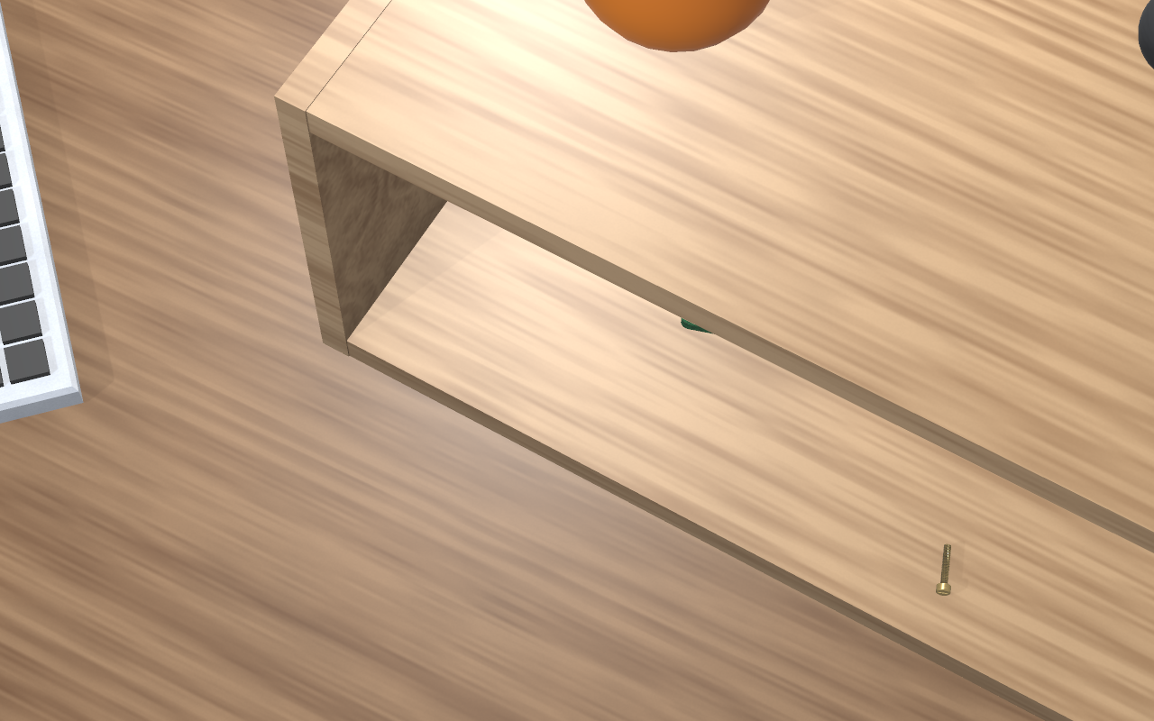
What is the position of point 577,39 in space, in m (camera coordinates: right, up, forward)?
(0.000, 0.113, 0.771)

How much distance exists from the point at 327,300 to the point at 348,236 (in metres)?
0.039

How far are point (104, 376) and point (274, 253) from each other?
8.9 centimetres

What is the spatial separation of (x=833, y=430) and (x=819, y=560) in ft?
0.188

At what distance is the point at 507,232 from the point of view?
3.033 ft

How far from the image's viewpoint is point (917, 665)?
0.847m

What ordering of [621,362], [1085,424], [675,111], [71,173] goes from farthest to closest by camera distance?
[71,173]
[621,362]
[675,111]
[1085,424]

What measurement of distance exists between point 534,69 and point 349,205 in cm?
10.8

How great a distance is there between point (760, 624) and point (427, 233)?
8.59 inches

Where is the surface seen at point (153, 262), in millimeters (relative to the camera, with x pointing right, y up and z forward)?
(-181, 42, 931)

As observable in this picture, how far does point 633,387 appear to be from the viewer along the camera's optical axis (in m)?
0.890

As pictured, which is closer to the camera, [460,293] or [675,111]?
[675,111]

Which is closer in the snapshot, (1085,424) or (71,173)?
(1085,424)

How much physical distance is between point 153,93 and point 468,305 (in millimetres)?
185

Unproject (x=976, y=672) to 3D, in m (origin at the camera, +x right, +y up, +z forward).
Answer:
(0.153, -0.119, 0.834)

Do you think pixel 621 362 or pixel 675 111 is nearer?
pixel 675 111

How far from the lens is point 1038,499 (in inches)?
34.12

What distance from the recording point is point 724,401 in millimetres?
887

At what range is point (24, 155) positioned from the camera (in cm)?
94.0

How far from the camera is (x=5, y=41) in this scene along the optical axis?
0.972m

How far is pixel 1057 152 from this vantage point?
29.48 inches

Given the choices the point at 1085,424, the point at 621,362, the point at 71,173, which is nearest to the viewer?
the point at 1085,424

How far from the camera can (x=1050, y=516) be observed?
2.832ft
